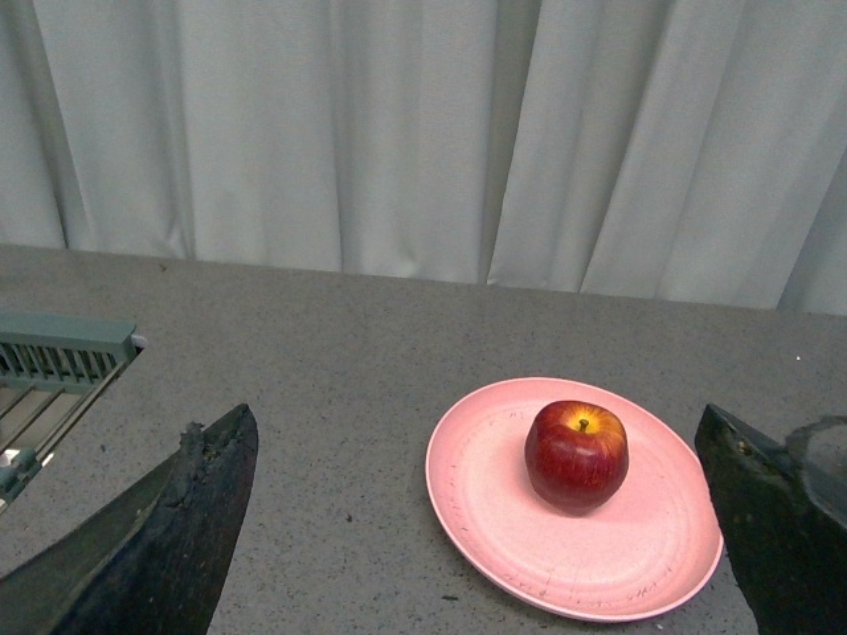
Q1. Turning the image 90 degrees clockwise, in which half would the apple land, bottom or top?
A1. bottom

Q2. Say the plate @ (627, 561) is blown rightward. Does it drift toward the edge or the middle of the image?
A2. the edge

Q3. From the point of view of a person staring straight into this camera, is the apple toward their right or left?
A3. left

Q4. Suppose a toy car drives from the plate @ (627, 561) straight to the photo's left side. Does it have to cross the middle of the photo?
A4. yes

